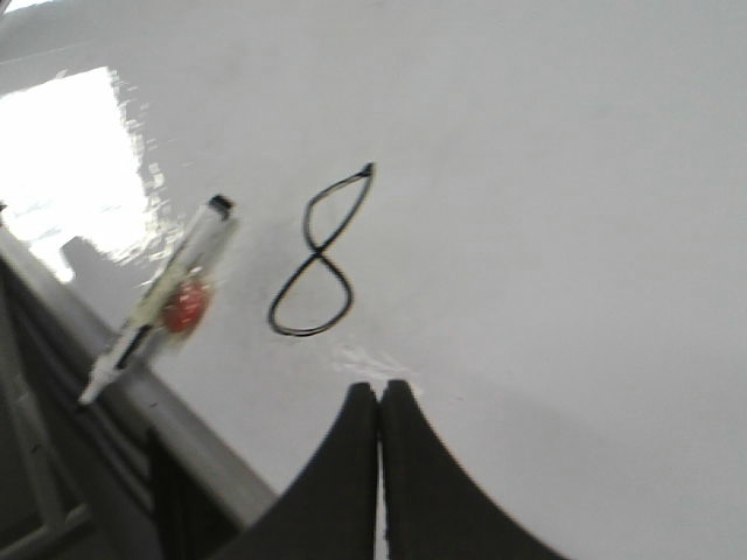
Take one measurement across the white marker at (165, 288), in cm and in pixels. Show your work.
Real span ≈ 13.6 cm
Opposite edges: (87, 404), (226, 200)
Span in the image = √((226 − 87)² + (404 − 200)²) = 247 px
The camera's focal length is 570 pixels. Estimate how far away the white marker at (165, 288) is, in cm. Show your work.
Distance from the camera = focal length × real span / span in the image = 570 × 13.6 / 247 = 31.4 cm
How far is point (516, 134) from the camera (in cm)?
25.8
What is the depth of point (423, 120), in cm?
29.2
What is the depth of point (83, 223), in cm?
44.5
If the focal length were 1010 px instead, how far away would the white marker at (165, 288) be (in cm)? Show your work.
Distance from the camera = focal length × real span / span in the image = 1010 × 13.6 / 247 = 55.6 cm
